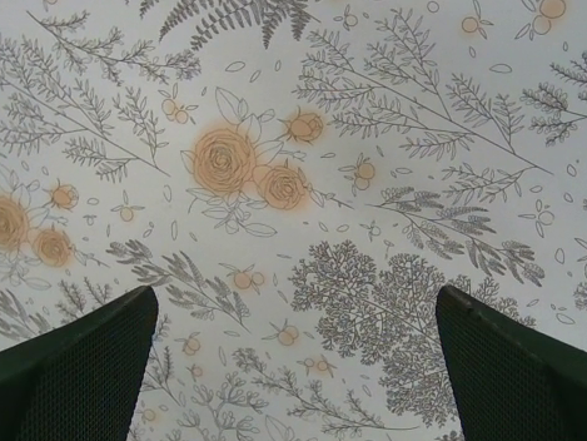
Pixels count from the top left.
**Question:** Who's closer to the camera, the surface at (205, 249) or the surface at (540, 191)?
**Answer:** The surface at (540, 191)

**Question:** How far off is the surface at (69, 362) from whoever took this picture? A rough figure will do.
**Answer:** About 93 mm

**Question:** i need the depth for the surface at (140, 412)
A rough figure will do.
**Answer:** About 357 mm

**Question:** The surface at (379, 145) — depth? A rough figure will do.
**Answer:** About 290 mm

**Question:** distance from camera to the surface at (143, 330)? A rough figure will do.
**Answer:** About 136 mm

